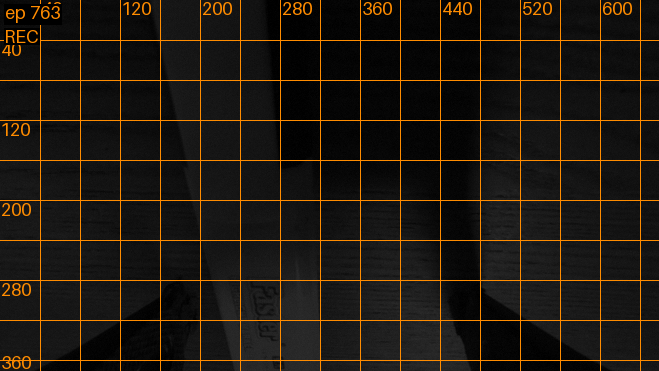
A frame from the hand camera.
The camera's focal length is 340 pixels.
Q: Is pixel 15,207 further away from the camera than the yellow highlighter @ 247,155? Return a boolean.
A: true
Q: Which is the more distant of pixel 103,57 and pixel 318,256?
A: pixel 318,256
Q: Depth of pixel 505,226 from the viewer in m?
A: 0.083 meters
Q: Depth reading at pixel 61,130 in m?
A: 0.072 meters
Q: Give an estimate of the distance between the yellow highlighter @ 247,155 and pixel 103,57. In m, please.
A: 0.037 meters
